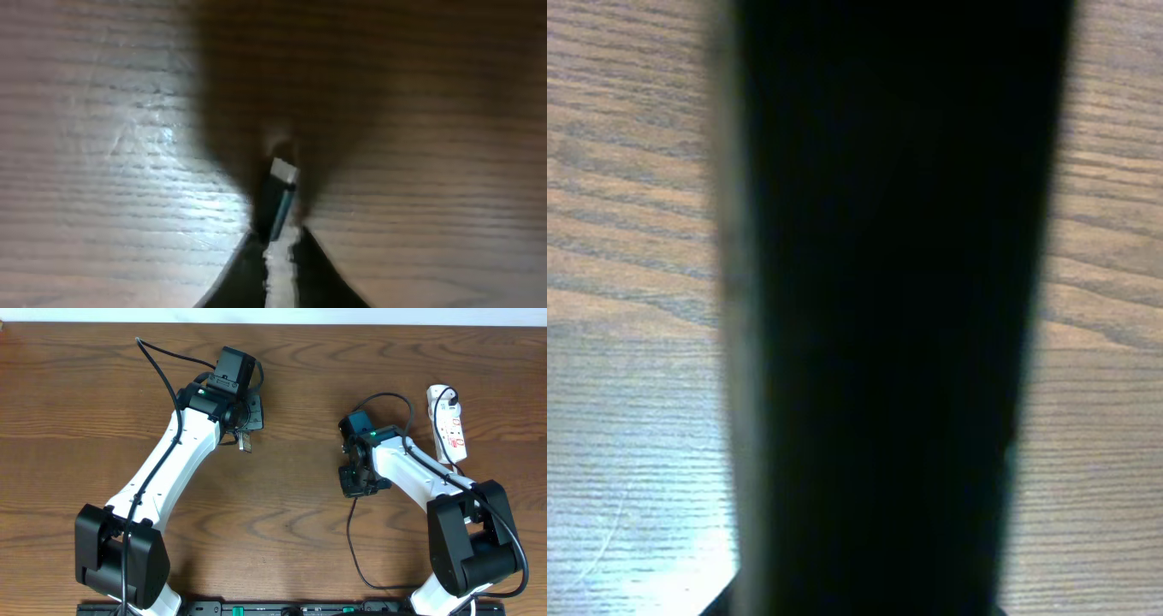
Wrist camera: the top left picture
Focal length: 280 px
> how far left right up down to get on the charger seen at (281, 201)
Right 0.004 meters, then up 0.019 meters.
